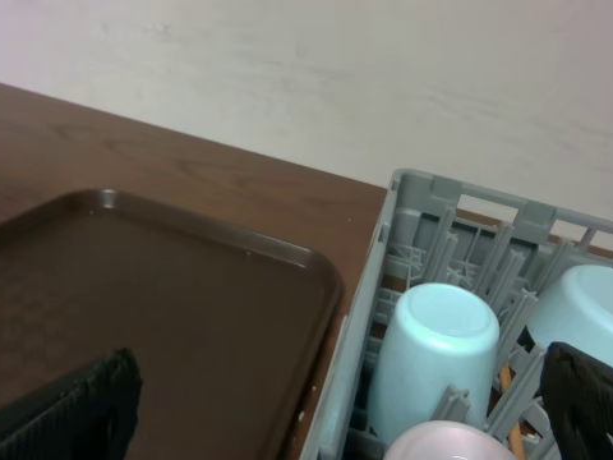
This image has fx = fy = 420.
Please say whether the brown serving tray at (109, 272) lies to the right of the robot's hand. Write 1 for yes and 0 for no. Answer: 0
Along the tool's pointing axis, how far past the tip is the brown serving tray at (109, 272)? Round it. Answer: about 23 cm
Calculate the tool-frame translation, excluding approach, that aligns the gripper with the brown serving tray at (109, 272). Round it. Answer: left: 19 cm, then down: 11 cm
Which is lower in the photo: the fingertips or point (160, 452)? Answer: point (160, 452)
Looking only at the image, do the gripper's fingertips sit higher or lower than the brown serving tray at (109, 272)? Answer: lower
